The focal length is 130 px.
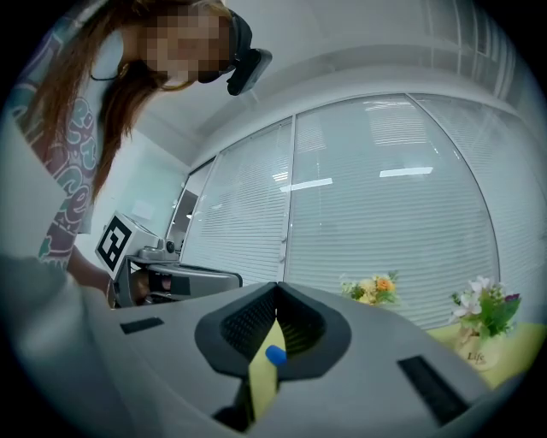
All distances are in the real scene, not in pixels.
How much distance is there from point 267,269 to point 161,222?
192.7 centimetres

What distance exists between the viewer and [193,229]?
45.29 inches

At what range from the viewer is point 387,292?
0.936 ft

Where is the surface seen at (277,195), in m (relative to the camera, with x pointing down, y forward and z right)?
(-0.142, 0.785, 0.011)

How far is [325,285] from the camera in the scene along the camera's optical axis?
1.574 feet

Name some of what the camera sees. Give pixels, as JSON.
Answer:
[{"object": "towel", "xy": [276, 354]}]

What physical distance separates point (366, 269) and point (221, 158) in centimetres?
176.6

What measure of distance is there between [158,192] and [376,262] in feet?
8.309

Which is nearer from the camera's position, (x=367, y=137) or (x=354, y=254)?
(x=354, y=254)

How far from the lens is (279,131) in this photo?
3.586ft

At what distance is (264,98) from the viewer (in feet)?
5.409

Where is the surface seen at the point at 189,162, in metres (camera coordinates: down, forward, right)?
(-1.073, 2.074, -1.638)

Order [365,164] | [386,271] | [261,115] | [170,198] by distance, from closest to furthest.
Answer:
1. [386,271]
2. [365,164]
3. [261,115]
4. [170,198]

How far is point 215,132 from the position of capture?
2.155 meters

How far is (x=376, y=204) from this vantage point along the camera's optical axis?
485mm

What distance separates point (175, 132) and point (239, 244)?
2674 mm

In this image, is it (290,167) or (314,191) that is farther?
(290,167)

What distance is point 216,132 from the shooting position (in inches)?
83.61
